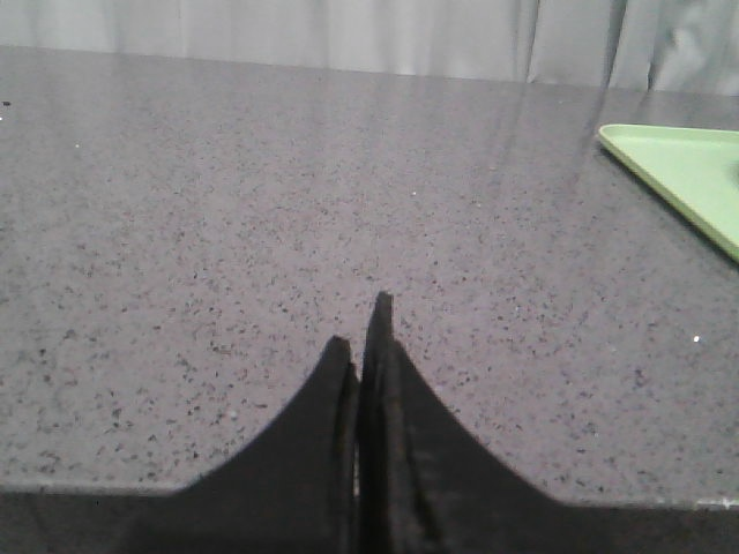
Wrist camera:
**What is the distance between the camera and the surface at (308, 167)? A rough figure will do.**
around 42 cm

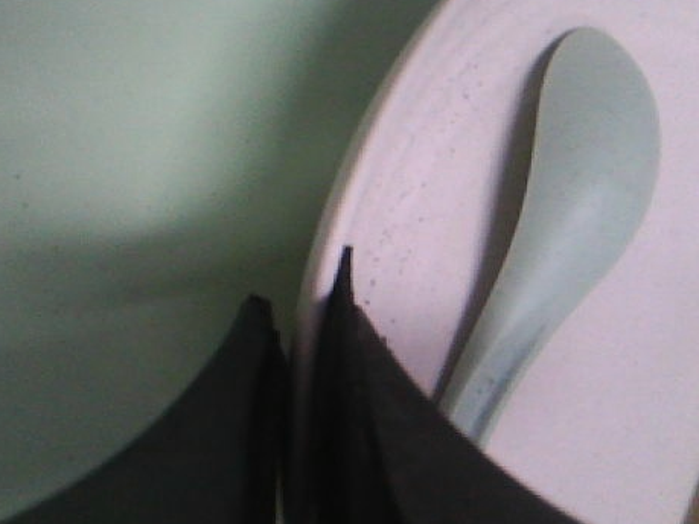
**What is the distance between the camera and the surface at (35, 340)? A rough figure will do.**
around 13 cm

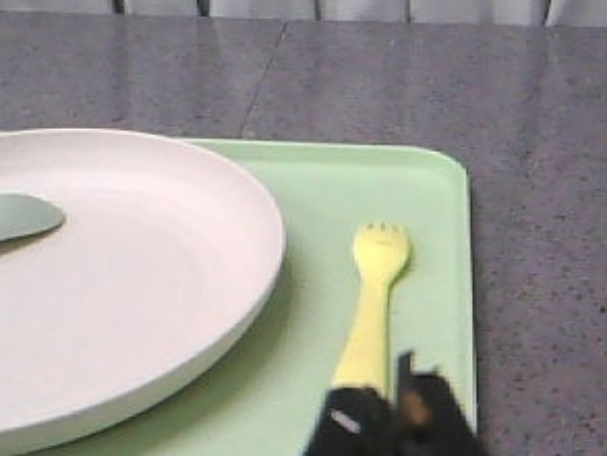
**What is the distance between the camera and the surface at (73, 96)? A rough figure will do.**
around 63 cm

